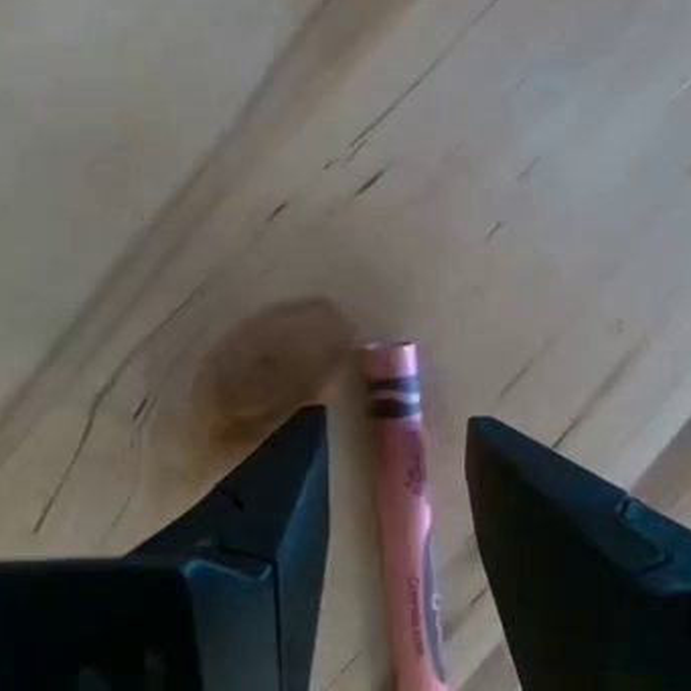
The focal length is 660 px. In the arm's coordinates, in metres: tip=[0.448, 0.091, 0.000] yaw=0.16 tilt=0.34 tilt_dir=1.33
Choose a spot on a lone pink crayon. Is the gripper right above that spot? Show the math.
Lone pink crayon: at (402, 519)
Going straight down, the gripper lands at: (411, 437)
Offset right in the picture ≈ 0.000 m
Offset up in the picture ≈ -0.015 m
Picture right, in the arm's axes = (cos(yaw), sin(yaw)) = (cos(0.16), sin(0.16)) = (0.987, 0.159)
Picture up, in the arm's axes = (-sin(yaw), cos(yaw)) = (-0.159, 0.987)
Move = offset right × picture right + offset up × picture up = 0.000 × (0.987, 0.159) + (-0.015) × (-0.159, 0.987) = (0.002, -0.015) m
New position = tip + move = (0.448, 0.091) + (0.002, -0.015) = (0.450, 0.076) m
Distance to move = √(0.002² + (-0.015)²) = 0.015 m
Lined up (within 0.02 m)? 0.015 < 0.02, so yes
